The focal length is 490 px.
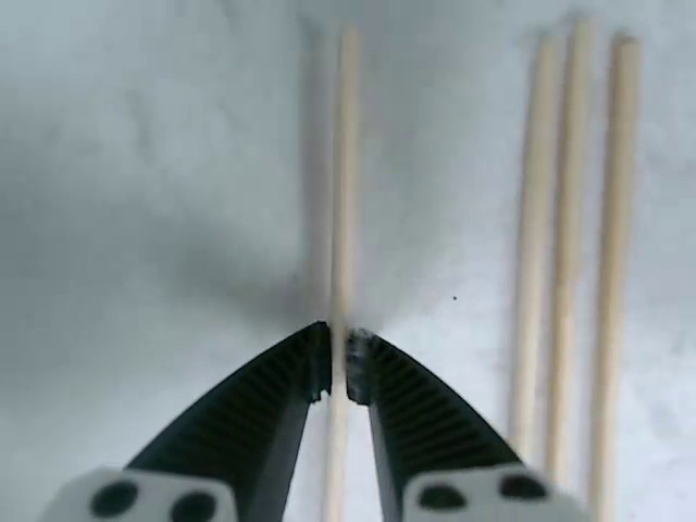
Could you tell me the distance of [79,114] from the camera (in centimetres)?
12.3

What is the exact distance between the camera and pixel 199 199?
131 millimetres

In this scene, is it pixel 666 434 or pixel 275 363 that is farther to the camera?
pixel 666 434

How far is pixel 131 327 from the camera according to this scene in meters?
0.136

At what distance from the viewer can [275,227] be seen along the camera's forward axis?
0.441 feet

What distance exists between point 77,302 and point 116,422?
0.036 metres

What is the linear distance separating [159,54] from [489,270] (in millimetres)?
105

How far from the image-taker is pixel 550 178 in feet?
0.452

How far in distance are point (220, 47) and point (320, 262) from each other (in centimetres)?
6.1

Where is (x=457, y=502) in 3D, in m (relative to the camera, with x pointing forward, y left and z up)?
(0.075, -0.015, -0.037)

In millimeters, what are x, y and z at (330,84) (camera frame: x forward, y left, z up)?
(128, 7, 46)

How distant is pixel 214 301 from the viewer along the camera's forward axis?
137mm

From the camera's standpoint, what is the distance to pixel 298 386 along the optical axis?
11.2 centimetres

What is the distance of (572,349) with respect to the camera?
0.148 metres

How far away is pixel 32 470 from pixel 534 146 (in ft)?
0.546

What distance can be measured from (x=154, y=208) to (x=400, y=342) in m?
0.078

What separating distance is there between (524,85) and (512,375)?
8.4cm

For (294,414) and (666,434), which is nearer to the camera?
(294,414)

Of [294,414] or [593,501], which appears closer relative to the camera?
[294,414]

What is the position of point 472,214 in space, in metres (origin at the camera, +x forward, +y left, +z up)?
(0.138, -0.032, 0.013)

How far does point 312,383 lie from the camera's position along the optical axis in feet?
0.397
